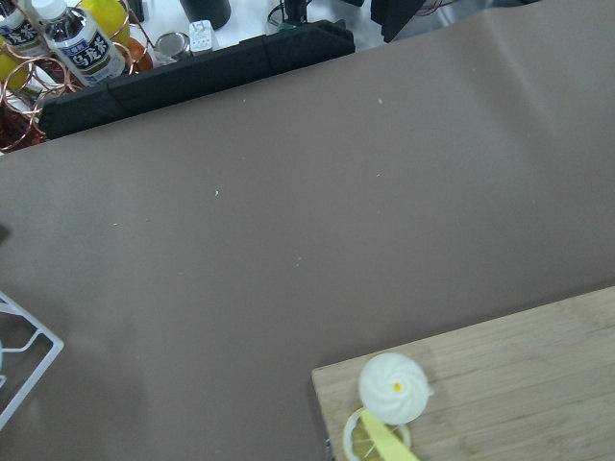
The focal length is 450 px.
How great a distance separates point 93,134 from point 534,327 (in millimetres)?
527

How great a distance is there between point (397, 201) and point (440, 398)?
19.9 cm

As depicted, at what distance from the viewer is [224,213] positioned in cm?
49.1

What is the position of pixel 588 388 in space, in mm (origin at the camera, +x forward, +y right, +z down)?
(387, 244, 135)

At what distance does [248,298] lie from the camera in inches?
18.02

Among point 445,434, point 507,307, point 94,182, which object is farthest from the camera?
point 94,182

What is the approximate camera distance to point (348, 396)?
1.324 feet

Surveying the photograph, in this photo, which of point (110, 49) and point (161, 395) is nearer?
point (161, 395)

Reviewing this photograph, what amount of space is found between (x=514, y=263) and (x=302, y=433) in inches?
10.37

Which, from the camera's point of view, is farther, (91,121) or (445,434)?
(91,121)

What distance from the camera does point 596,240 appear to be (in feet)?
1.455

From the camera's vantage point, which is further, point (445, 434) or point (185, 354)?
point (185, 354)

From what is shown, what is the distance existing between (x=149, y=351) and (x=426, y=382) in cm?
27.0

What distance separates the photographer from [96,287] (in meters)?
0.479

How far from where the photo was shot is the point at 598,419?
1.239 ft

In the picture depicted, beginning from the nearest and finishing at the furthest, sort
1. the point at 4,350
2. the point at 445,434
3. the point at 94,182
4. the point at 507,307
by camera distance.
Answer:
the point at 445,434, the point at 507,307, the point at 4,350, the point at 94,182

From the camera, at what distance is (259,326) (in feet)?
1.469

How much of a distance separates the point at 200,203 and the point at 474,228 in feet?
0.967

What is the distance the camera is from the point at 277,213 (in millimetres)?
485

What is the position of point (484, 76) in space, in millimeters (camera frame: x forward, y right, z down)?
(515, 204, -181)

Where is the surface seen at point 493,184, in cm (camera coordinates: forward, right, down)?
(47.2, 19.6, -5.1)

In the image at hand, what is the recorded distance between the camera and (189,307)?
1.513 ft

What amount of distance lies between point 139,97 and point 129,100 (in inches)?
0.53
